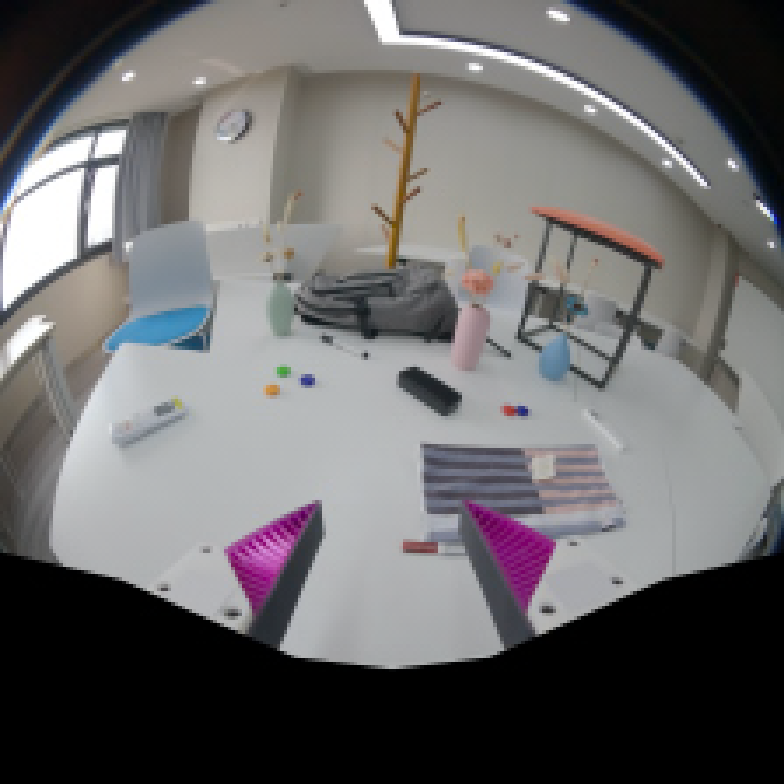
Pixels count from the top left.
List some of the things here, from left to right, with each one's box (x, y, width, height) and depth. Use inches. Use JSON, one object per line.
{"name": "blue white chair", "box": [102, 220, 112, 134], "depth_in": 37.3}
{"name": "white remote control", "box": [108, 399, 78, 45], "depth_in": 14.6}
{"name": "green vase", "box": [266, 280, 28, 56], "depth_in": 27.5}
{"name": "gray backpack", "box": [294, 266, 164, 77], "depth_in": 30.9}
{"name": "striped cloth", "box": [420, 444, 206, 95], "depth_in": 15.8}
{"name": "pink vase", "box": [452, 304, 38, 67], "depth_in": 26.5}
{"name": "blue white chair", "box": [455, 245, 77, 70], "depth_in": 66.3}
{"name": "blue vase", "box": [539, 332, 31, 50], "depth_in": 28.3}
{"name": "blue white chair", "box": [574, 290, 46, 42], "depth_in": 82.0}
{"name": "white marker", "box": [584, 410, 42, 42], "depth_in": 23.6}

